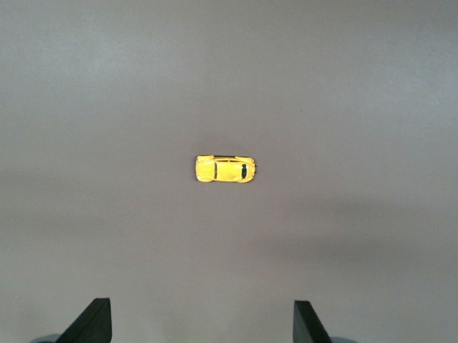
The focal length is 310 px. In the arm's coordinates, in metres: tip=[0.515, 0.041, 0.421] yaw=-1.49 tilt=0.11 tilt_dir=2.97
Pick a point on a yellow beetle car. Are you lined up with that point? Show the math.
Yellow beetle car: at (211, 168)
Spot straight below the gripper: (223, 178)
Gap right in the image ≈ -0.020 m
Gap up in the image ≈ 0.017 m
Image right, in the arm's axes = (cos(yaw), sin(yaw)) = (cos(-1.49), sin(-1.49)) = (0.081, -0.997)
Image up, in the arm's axes = (-sin(yaw), cos(yaw)) = (0.997, 0.081)
Move = gap right · image right + gap up · image up = -0.020 · (0.081, -0.997) + 0.017 · (0.997, 0.081) = (0.015, 0.021) m
Target = tip + move = (0.515, 0.041) + (0.015, 0.021) = (0.530, 0.062) m
Distance to move = √(0.015² + 0.021²) = 0.026 m
Lined up (within 0.02 m)? 0.026 ≥ 0.02, so no
